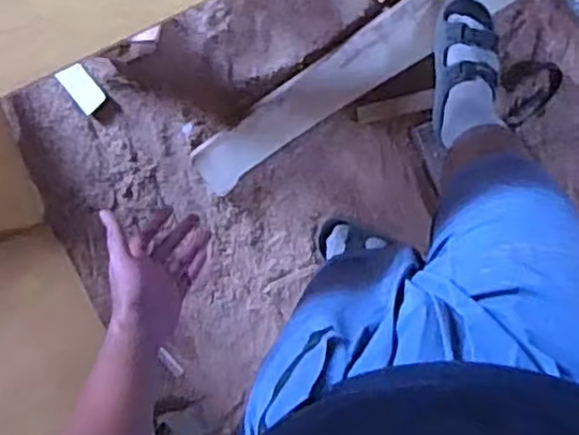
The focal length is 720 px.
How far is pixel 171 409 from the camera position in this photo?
1.559 m

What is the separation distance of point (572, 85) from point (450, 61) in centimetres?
26.9

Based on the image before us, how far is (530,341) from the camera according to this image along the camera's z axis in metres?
0.592

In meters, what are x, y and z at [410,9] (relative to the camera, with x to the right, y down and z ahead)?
(0.230, -0.399, 1.372)

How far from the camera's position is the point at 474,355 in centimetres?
59.6

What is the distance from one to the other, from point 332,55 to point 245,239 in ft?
1.376

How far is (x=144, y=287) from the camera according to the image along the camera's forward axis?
744 millimetres

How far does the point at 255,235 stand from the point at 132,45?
0.501 metres

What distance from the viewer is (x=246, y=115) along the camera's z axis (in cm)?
144.6

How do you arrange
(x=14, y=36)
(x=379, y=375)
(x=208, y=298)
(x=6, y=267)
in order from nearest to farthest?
(x=379, y=375)
(x=14, y=36)
(x=6, y=267)
(x=208, y=298)

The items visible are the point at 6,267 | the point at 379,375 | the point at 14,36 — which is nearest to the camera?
the point at 379,375

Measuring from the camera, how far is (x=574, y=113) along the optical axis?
1.433 metres

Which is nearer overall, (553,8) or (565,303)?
(565,303)

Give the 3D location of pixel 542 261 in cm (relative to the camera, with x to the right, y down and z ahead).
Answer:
(22.4, 3.9, 64.9)

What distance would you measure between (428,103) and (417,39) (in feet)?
0.414

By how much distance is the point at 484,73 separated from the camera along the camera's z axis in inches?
51.14

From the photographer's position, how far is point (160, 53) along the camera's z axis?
4.638ft

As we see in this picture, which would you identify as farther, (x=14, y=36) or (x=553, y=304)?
(x=14, y=36)

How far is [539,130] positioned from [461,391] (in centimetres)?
111.9

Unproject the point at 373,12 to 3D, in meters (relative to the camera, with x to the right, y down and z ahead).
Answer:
(0.162, -0.397, 1.385)

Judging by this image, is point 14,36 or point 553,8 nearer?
point 14,36

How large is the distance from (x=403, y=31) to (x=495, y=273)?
829 millimetres

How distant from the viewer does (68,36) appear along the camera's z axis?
2.367 ft
